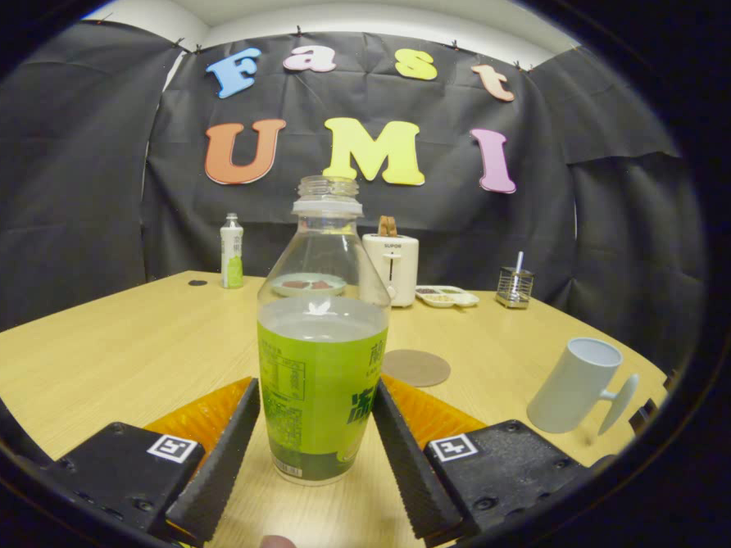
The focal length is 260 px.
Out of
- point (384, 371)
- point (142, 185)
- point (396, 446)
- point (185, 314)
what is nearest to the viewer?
point (396, 446)

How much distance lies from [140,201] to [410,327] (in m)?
1.043

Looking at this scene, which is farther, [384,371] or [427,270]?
[427,270]

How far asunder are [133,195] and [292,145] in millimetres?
650

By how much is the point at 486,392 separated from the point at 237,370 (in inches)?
11.73

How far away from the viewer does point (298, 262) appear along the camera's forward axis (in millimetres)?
111

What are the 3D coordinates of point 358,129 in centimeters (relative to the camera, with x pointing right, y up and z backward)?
(0.4, 58.6, -80.4)

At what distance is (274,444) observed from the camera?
0.114 m

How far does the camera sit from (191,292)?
1.787 feet

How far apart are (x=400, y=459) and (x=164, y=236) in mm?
1059

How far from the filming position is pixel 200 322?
1.235 feet

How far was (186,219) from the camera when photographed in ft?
2.523

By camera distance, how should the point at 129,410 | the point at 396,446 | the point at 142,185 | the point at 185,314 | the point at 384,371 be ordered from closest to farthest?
the point at 396,446 → the point at 129,410 → the point at 384,371 → the point at 185,314 → the point at 142,185

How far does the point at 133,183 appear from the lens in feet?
2.094

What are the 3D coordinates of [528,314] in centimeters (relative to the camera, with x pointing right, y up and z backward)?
(42.1, -11.5, -56.3)

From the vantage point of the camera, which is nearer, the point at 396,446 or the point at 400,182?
the point at 396,446

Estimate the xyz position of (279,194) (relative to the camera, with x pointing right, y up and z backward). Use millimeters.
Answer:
(-278, 307, -809)

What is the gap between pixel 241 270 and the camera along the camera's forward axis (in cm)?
63.6

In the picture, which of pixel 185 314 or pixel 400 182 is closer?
pixel 185 314

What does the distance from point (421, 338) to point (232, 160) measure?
89.2 centimetres

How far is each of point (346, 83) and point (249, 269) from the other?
92.3 centimetres

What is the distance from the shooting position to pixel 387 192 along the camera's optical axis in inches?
32.73

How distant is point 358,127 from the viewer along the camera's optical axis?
80.4cm
